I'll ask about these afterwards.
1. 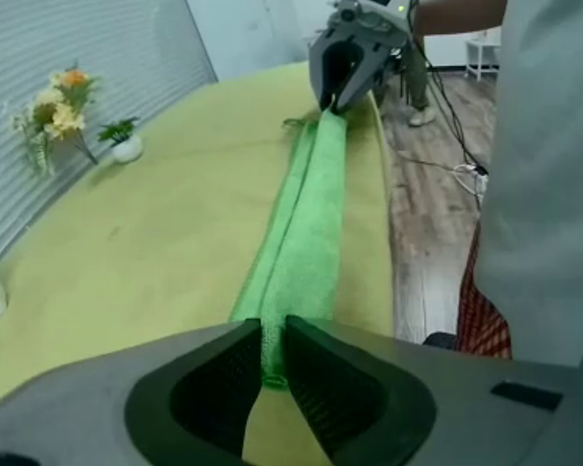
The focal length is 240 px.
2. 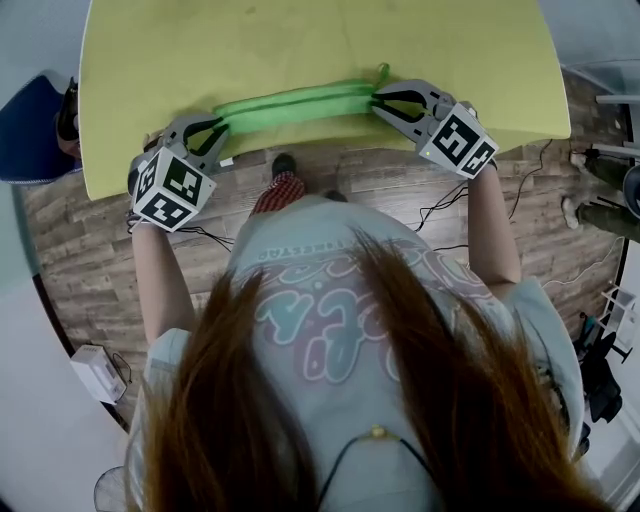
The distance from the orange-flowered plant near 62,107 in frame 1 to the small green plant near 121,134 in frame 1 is 16.1 cm.
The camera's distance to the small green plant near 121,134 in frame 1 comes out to 34.0 cm.
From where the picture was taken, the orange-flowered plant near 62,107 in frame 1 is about 29.8 cm away.
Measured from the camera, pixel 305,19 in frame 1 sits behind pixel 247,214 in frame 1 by 177.3 cm.
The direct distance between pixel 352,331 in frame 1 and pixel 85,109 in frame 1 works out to 65.5 cm.
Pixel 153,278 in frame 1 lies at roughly 17.6 cm from the camera.
